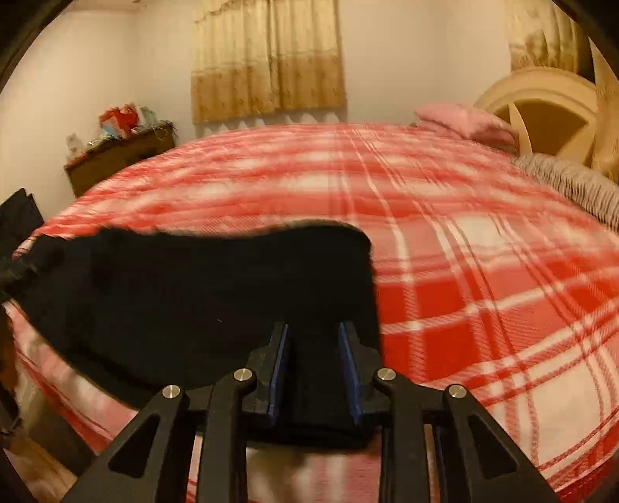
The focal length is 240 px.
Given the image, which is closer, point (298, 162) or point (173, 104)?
point (298, 162)

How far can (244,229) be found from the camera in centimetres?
22.9

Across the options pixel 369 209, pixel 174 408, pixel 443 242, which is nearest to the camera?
pixel 174 408

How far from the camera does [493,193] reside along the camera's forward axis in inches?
12.08

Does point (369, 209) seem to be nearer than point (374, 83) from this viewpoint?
Yes

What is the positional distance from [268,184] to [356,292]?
25.4 centimetres

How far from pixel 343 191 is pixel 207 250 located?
18.9 centimetres

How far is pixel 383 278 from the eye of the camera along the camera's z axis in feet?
0.516

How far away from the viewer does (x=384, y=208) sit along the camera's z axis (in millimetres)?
250

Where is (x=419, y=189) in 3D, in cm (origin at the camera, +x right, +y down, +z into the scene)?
(15.5, -9.0, 30.6)

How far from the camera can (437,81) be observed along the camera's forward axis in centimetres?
168.4

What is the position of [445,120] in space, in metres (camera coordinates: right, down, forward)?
(0.723, -0.720, 0.992)

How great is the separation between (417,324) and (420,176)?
314 millimetres

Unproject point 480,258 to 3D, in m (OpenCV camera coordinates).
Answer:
(0.136, 0.004, 0.155)

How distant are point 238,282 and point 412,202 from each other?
0.221m

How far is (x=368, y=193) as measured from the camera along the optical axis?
28.8cm

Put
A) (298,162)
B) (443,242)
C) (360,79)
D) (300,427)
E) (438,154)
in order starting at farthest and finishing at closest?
(360,79)
(438,154)
(298,162)
(443,242)
(300,427)

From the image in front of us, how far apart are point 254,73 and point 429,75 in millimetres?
1711

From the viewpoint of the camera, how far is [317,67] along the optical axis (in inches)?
69.58

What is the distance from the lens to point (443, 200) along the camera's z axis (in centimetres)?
26.9

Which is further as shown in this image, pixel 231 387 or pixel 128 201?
pixel 128 201

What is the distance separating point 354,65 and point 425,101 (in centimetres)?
78.6

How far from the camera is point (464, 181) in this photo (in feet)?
1.166
